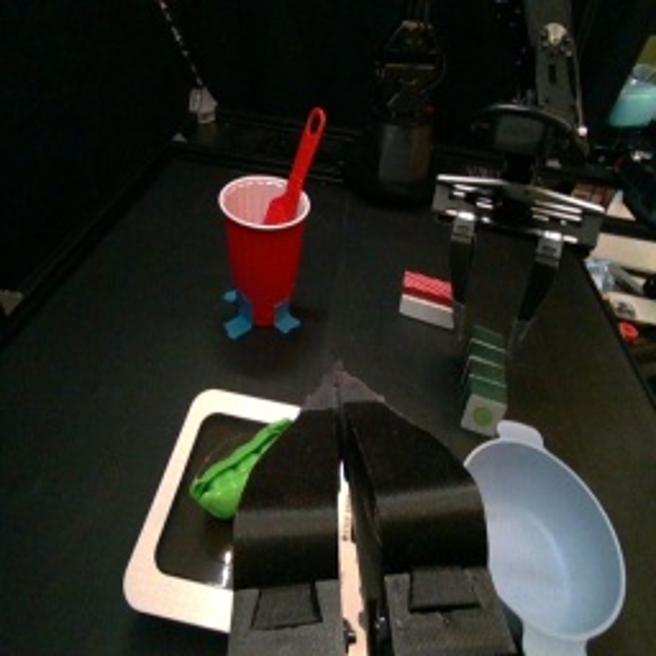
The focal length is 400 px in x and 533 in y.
Query: I need to know which of the spot at 149,362 and the spot at 562,226 is farther from the camera.
Result: The spot at 149,362.
Query: Which is at a greater distance from the camera, the spot at 262,129 or the spot at 172,267?
Result: The spot at 262,129.
Query: is the spot at 47,137 behind the spot at 347,272 depth-wise
Result: Yes.
Query: Need depth of the spot at 83,96 from the camera. Give it in cm.
Result: 71.5 cm.
